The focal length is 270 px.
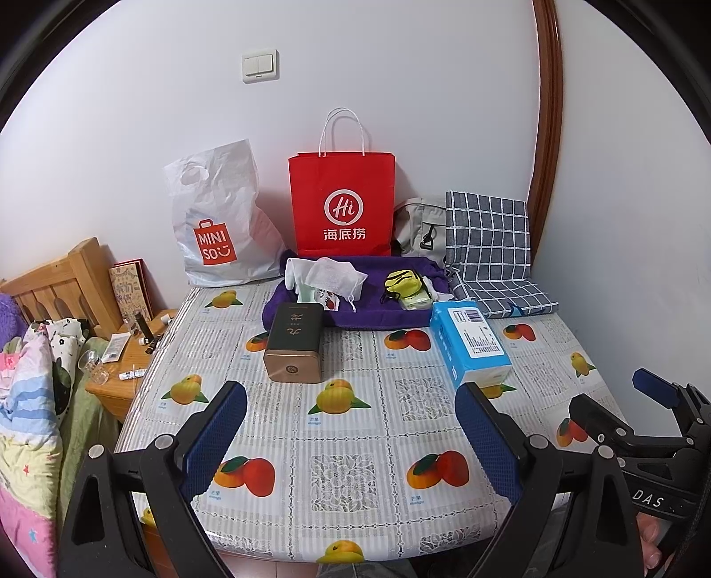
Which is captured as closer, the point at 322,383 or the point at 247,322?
the point at 322,383

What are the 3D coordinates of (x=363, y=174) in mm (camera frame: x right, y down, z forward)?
(26, -287, 537)

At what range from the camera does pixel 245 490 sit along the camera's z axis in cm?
26.5

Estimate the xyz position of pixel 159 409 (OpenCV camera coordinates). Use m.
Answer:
(-0.306, 0.161, 0.338)

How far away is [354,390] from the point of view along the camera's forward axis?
0.398m

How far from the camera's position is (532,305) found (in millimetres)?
521

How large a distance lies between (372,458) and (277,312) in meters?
0.268

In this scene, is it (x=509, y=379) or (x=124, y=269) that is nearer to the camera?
(x=509, y=379)

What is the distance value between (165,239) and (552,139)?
3.989ft

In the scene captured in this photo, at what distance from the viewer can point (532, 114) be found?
52.4 centimetres

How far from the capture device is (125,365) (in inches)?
23.69

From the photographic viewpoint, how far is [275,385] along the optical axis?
40.3cm

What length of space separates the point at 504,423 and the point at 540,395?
0.407 m

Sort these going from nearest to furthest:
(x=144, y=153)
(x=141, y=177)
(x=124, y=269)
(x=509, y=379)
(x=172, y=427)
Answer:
1. (x=172, y=427)
2. (x=509, y=379)
3. (x=144, y=153)
4. (x=141, y=177)
5. (x=124, y=269)

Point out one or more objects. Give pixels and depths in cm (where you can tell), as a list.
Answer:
- white drawstring pouch (331, 276): 52.6 cm
- fruit-print table (347, 445): 32.6 cm
- purple cloth (382, 307)
- blue checked cushion (489, 249): 59.4 cm
- red paper bag (342, 205): 57.4 cm
- dark tin box (294, 343): 38.6 cm

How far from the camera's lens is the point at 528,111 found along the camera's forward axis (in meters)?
0.520

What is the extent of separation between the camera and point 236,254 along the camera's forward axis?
53.4cm

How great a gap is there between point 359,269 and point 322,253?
97 millimetres
